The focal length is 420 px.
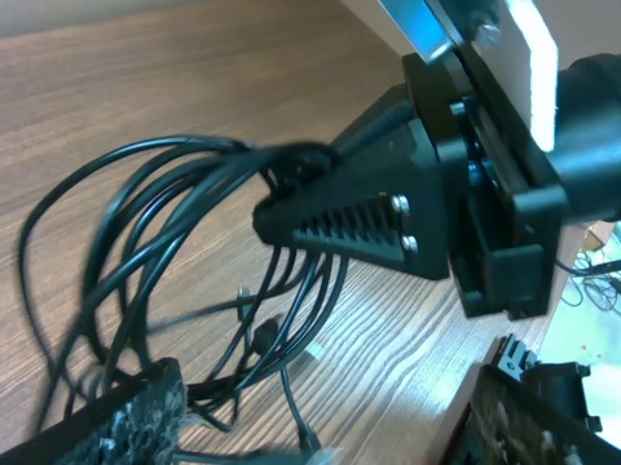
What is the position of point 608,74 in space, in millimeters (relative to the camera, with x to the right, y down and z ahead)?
(97, -52, 130)

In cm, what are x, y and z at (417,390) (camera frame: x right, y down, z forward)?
(12.8, 19.0, 49.6)

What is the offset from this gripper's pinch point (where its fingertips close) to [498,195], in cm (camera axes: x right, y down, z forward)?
(5.1, -4.5, 2.5)

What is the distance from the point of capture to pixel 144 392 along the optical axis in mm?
84

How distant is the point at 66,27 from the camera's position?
1.937 ft

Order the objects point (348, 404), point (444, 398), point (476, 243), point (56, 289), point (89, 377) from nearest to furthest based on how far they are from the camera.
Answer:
point (476, 243)
point (89, 377)
point (56, 289)
point (348, 404)
point (444, 398)

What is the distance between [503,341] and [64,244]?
0.559 metres

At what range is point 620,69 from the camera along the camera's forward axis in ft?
0.426

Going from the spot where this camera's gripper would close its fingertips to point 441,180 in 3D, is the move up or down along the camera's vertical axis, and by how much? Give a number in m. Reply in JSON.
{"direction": "up", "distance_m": 0.050}

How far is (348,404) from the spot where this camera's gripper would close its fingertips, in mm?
396

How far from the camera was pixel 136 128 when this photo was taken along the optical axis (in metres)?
0.545

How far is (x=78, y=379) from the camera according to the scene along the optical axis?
1.255ft

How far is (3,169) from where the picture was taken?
456 millimetres

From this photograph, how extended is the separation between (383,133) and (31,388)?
379 mm

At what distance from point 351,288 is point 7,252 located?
367 millimetres

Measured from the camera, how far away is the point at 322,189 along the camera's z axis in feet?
0.497

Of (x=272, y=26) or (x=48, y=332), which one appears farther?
(x=272, y=26)

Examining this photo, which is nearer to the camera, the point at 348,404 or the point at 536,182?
the point at 536,182

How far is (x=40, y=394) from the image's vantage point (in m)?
0.367

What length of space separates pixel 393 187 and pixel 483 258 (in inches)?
1.44

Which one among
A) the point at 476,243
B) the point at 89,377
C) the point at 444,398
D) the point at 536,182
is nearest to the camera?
the point at 536,182

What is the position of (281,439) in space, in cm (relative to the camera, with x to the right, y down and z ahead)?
(-2.8, 20.5, 41.5)

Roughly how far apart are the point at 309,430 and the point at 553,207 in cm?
38.8

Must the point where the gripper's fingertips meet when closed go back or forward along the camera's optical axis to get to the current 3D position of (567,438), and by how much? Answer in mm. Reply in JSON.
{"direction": "back", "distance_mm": 32}

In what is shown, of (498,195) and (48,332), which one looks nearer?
(498,195)

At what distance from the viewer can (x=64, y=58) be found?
0.560m

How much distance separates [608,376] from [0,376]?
1.715ft
